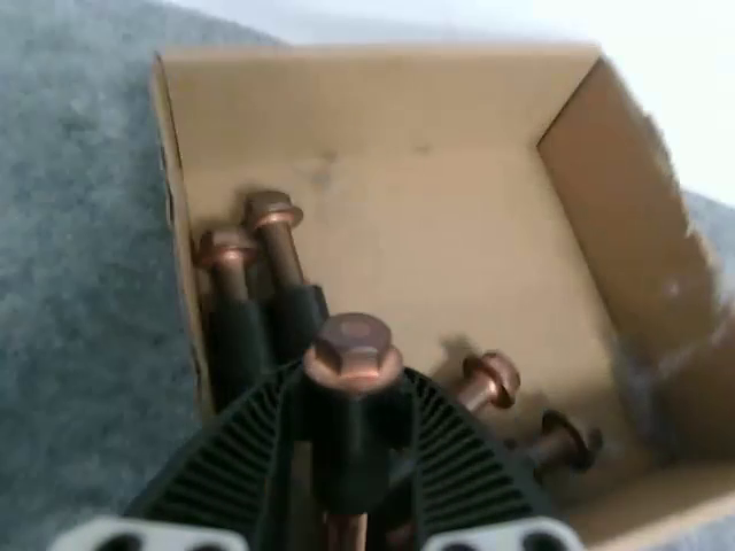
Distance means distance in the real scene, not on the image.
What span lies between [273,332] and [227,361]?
0.02m

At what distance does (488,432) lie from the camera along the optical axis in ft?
0.33

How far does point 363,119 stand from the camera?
7.70 inches

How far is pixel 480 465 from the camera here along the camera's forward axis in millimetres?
92

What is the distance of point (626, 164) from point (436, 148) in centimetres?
7.5

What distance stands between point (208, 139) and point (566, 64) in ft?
0.45

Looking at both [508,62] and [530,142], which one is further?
[530,142]

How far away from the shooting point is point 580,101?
208mm

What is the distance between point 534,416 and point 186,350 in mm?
120

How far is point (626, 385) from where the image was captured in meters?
0.19

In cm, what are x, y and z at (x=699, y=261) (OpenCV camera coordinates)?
(10.3, -0.5, 16.9)

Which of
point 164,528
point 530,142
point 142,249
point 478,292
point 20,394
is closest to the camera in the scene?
point 164,528

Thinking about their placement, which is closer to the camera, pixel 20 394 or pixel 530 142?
pixel 20 394

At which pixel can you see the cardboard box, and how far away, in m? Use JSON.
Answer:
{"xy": [391, 229], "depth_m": 0.202}

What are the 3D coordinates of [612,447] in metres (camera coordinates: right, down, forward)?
(0.081, 0.060, 0.183)

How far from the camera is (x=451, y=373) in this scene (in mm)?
182

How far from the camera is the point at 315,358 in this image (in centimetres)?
10.4

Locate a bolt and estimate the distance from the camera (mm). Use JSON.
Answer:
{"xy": [351, 348], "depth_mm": 100}

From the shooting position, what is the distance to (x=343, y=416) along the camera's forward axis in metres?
0.10
